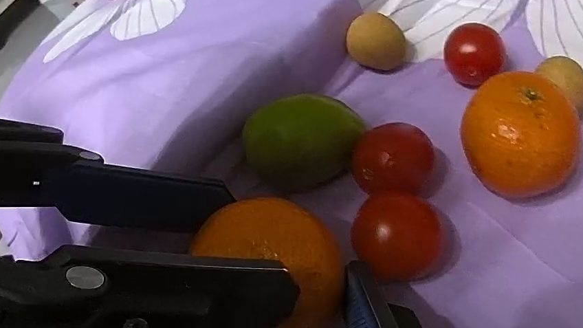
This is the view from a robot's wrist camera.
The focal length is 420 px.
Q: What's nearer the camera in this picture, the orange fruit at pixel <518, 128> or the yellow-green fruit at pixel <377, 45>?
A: Looking at the orange fruit at pixel <518, 128> and the yellow-green fruit at pixel <377, 45>, the camera sits closer to the orange fruit.
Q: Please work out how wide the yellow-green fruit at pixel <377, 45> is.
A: For the yellow-green fruit at pixel <377, 45>, the width is 2.9 centimeters.
